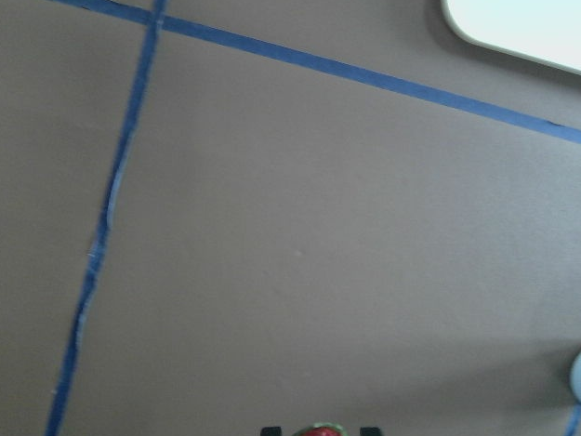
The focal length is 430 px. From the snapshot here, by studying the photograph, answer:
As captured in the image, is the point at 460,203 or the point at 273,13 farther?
the point at 460,203

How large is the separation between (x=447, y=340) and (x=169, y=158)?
0.818 feet

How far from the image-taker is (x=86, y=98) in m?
0.294

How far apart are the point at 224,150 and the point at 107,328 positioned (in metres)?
0.153

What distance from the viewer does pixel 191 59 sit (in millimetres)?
299

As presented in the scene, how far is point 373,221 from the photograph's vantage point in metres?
0.320

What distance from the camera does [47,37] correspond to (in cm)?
28.9

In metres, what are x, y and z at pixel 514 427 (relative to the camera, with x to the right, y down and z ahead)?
(0.181, 0.169, 0.346)

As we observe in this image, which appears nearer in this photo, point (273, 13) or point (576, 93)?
point (273, 13)

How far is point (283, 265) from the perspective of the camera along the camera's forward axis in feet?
1.041

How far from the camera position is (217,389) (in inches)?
12.61

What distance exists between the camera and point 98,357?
31.0 centimetres

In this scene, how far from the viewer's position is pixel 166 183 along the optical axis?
30.4 centimetres

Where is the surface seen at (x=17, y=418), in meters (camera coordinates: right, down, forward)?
(-0.196, 0.144, 0.308)

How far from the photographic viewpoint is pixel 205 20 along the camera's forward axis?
0.977 ft

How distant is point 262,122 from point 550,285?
0.842 ft

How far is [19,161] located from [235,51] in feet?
0.541

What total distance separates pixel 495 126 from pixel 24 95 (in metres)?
0.333

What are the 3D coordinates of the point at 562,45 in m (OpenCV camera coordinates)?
(0.202, -0.128, 0.320)

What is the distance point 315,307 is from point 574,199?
218mm
